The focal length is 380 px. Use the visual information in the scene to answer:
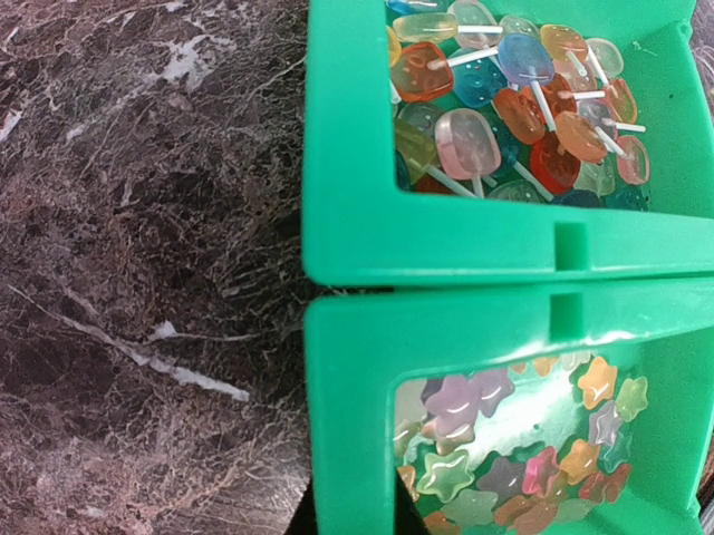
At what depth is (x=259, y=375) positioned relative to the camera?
5.64 inches

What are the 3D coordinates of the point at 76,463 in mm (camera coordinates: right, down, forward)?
(-119, 85, 124)

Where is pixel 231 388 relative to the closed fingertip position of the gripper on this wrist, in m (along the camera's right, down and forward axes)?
(-0.048, -0.007, 0.048)

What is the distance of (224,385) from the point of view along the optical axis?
14.0 centimetres

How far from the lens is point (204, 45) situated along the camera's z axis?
5.49 inches

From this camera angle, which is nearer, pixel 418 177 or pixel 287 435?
pixel 418 177

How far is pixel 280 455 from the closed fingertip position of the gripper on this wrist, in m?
0.064

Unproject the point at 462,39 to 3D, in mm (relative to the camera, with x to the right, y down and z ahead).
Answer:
(42, -85, 120)

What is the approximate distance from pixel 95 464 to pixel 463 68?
21.7 centimetres

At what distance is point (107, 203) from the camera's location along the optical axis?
5.16 inches

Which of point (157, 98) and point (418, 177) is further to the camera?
point (157, 98)

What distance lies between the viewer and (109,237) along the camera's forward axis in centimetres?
13.1

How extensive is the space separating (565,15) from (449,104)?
8.1 cm

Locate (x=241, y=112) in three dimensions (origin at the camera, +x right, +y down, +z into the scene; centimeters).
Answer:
(-4.3, -6.4, 14.3)

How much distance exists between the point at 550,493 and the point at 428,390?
0.078 m

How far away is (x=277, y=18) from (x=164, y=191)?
93 mm

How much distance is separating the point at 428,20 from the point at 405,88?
0.106 feet

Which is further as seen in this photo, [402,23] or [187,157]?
[187,157]

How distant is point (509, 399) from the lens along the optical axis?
0.406ft

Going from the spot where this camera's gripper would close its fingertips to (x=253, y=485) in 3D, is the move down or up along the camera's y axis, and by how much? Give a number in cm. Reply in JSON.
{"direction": "down", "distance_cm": 3.7}

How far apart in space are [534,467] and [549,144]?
12.4 cm

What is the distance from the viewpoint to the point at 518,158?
0.400ft

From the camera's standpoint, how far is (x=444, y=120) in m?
0.115

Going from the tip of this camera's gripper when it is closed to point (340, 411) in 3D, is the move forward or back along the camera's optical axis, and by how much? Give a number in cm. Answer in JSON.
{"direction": "back", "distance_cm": 3.8}

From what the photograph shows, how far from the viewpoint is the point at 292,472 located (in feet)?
0.475
